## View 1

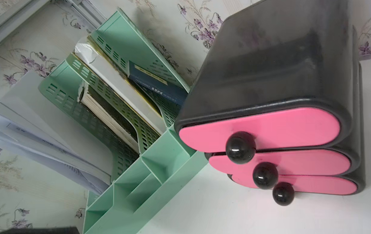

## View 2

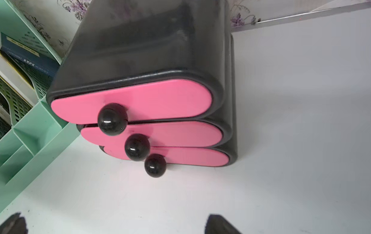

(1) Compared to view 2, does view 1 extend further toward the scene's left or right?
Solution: Left
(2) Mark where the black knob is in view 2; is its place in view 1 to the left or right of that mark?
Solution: Right
